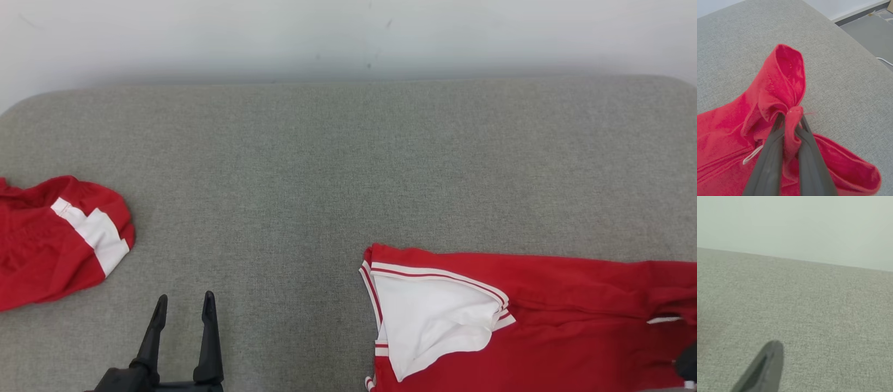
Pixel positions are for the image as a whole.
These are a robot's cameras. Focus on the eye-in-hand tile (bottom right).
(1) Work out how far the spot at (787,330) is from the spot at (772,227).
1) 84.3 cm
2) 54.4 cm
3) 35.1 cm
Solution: 3)
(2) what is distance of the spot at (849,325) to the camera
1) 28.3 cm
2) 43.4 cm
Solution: 1)
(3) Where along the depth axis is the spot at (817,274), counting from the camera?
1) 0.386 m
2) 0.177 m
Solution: 1)
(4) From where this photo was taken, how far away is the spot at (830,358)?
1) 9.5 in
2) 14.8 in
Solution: 1)
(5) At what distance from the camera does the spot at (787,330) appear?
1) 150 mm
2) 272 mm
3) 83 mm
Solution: 2)
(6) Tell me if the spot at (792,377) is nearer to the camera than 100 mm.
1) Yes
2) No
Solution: 2)
